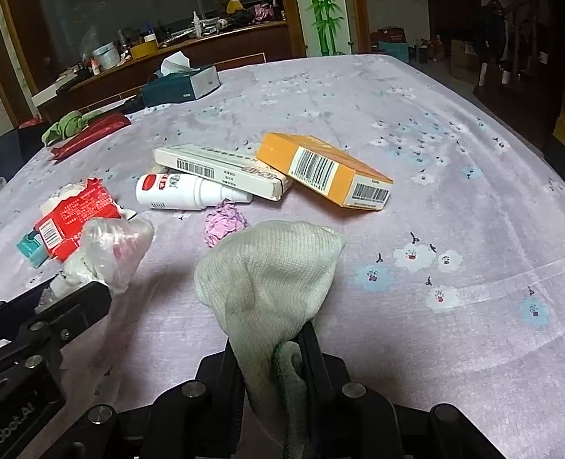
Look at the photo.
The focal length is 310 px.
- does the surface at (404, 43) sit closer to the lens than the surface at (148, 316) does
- no
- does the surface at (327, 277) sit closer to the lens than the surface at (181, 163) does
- yes
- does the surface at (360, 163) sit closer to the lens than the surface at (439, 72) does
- yes
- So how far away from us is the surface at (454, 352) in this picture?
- 121 millimeters
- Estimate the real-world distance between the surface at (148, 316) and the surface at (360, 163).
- 172 millimeters
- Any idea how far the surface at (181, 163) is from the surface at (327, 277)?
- 159 millimeters
